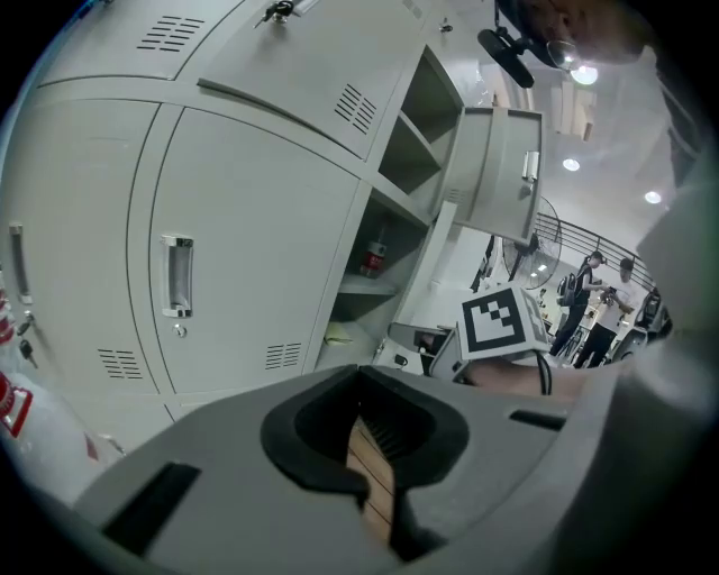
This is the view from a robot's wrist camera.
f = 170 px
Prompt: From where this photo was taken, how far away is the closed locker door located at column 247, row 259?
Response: About 8.0 inches.

